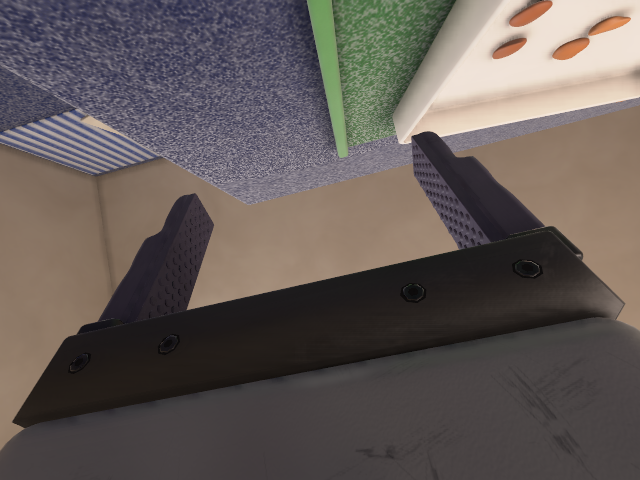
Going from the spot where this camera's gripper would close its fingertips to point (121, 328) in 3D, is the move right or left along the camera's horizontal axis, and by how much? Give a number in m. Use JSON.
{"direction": "left", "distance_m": 0.038}

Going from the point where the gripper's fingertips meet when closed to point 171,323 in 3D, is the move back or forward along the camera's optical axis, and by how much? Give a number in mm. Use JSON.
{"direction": "back", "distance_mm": 80}

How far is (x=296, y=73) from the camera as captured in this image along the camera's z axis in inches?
14.98

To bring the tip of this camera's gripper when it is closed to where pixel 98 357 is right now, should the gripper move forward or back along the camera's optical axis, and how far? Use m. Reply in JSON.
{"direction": "back", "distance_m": 0.083}

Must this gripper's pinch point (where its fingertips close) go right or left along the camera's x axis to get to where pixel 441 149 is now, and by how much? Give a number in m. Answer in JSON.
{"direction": "right", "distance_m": 0.054}

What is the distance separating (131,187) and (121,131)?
1938 millimetres

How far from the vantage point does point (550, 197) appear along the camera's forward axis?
1.745 meters

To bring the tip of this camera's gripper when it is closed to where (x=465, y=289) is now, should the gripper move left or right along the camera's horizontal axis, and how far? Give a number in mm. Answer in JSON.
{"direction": "right", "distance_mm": 33}

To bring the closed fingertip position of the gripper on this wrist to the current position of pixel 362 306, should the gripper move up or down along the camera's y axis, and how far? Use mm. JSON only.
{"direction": "down", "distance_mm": 39}

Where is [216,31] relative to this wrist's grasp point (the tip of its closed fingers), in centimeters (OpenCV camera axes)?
(-9.0, -16.8, 14.6)

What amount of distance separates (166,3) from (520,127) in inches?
30.88

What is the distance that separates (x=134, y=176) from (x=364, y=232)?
5.066ft

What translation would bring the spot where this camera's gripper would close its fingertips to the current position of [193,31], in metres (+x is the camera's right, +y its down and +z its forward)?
(-0.109, -0.164, 0.140)

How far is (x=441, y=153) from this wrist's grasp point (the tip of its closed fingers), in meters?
0.061

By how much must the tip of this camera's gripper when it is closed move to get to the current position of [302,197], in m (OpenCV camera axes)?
(-0.099, -0.231, 1.776)

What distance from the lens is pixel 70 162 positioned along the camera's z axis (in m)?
1.857

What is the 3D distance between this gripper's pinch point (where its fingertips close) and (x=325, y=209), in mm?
1759

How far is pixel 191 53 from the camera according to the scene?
0.315 m

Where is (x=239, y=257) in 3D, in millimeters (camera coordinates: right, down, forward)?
(-493, 107, 1944)

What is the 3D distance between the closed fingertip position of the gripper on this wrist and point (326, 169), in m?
0.611
